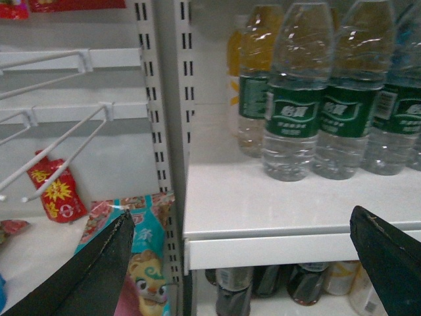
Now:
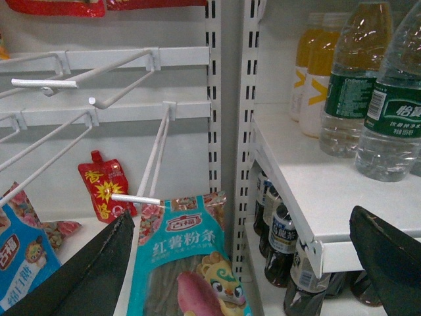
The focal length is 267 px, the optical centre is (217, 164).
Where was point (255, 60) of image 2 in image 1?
[191, 62]
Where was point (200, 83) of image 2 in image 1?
[138, 84]
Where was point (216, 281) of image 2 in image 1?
[141, 279]
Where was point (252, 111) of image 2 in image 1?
[193, 112]
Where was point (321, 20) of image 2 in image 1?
[237, 22]
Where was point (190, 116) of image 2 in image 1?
[128, 117]
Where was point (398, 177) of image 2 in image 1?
[297, 176]
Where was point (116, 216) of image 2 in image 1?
[64, 214]
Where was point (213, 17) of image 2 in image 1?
[145, 19]
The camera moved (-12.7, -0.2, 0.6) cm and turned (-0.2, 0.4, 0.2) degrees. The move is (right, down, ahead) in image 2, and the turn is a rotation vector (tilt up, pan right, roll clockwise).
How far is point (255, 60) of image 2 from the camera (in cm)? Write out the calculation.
In image 1: (191, 62)
Lens distortion: small
With the camera's turn undone = (191, 62) rotated by (0.2, -0.4, -0.2) degrees = (189, 61)
Parallax in x = 189 - 255 = -66 px
Pixels from centre = 189 - 217 = -28 px
Depth = (focal length * move right - pixels from centre * move ahead) / parallax = (267 * (-12.7) - (-28) * 0.6) / (-66) = (-3390.9 - (-16.8)) / (-66) = -3374.1 / (-66) = 51.1 cm
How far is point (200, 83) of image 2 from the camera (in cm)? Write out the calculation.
In image 1: (138, 84)
Lens distortion: small
With the camera's turn undone = (138, 84) rotated by (0.2, -0.4, -0.2) degrees = (136, 83)
Parallax in x = 136 - 200 = -64 px
Pixels from centre = 136 - 217 = -81 px
Depth = (focal length * move right - pixels from centre * move ahead) / parallax = (267 * (-12.7) - (-81) * 0.6) / (-64) = (-3390.9 - (-48.6)) / (-64) = -3342.3 / (-64) = 52.2 cm
